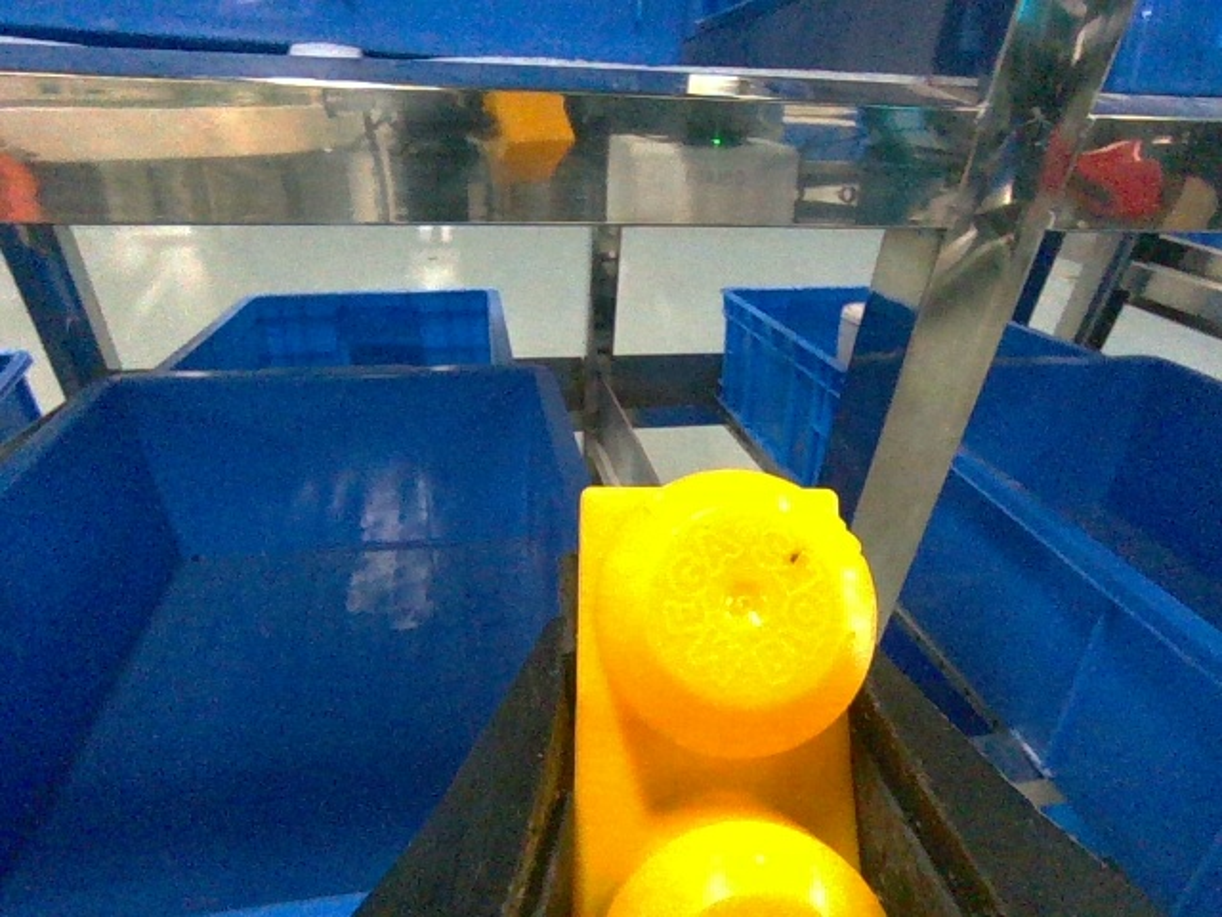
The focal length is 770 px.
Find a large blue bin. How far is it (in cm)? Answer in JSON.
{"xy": [440, 325], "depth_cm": 107.2}
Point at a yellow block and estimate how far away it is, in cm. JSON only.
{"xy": [728, 591], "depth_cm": 7.1}
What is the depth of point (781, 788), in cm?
7.6
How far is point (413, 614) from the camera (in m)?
0.630
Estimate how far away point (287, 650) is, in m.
0.589
